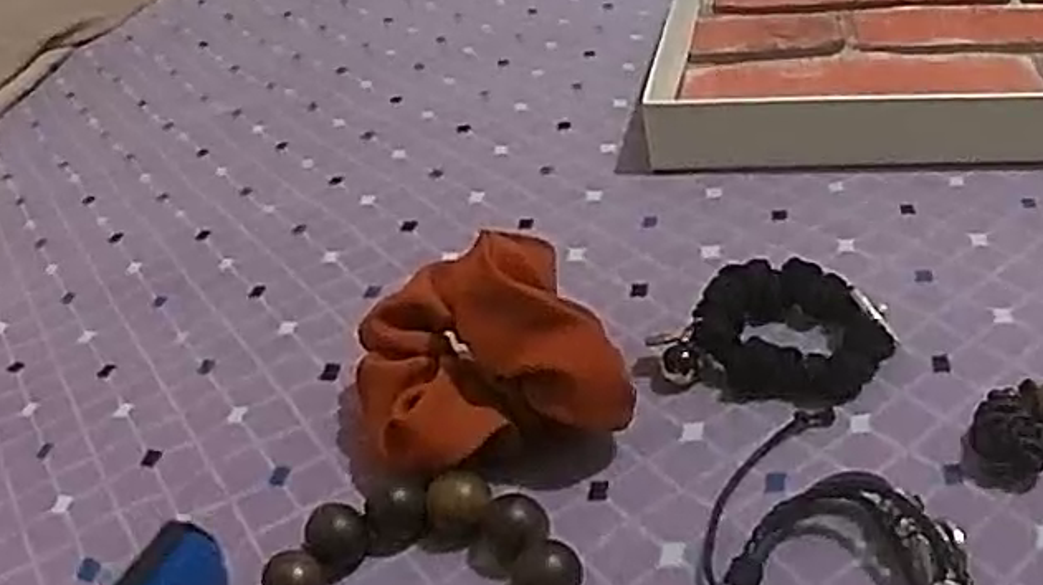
Q: Planning a pinch grasp: is the orange scrunchie narrower than the 3 cm finger gap? Write 1 for yes and 0 for no.
A: 0
Q: For this image, determine the depth of the orange scrunchie. (Unit: centimeters) Just the number.
A: 29.7
